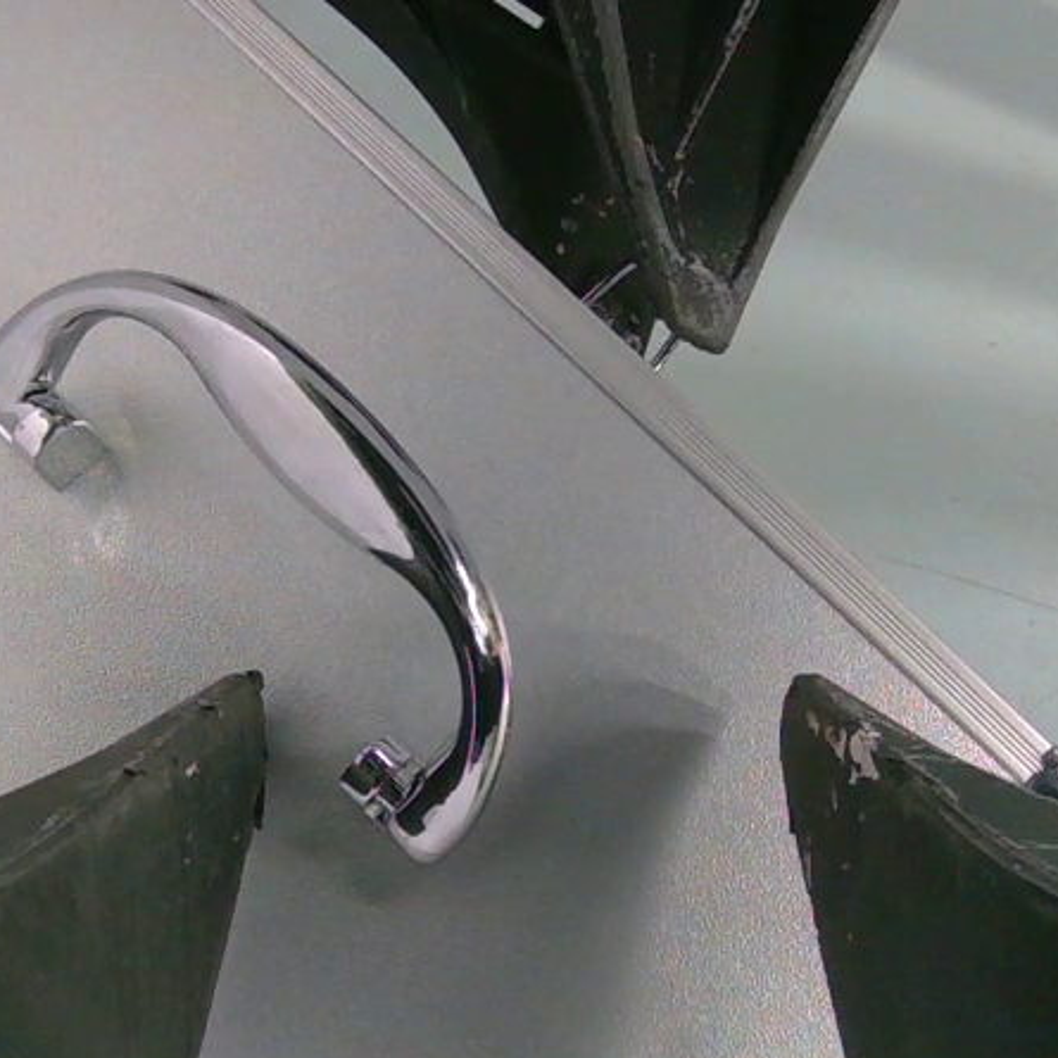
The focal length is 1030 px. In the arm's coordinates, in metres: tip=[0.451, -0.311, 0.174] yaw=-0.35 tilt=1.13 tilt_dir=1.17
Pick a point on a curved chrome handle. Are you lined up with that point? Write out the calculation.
Curved chrome handle: at (317, 438)
Where the gripper would land if lowered vertically: (515, 708)
Gap right in the picture: about -0.027 m
Gap up in the picture: about 0.028 m
Picture right, in the arm's axes = (cos(yaw), sin(yaw)) = (cos(-0.35), sin(-0.35)) = (0.939, -0.343)
Picture up, in the arm's axes = (-sin(yaw), cos(yaw)) = (0.343, 0.939)
Move = gap right * picture right + gap up * picture up = -0.027 * (0.939, -0.343) + 0.028 * (0.343, 0.939) = (-0.016, 0.036) m
Goal = tip + move = (0.451, -0.311) + (-0.016, 0.036) = (0.435, -0.275) m
Length of the move = sqrt((-0.016)^2 + 0.036^2) = 0.039 m
Lined up (within 0.02 m)? 0.039 >= 0.02, so no
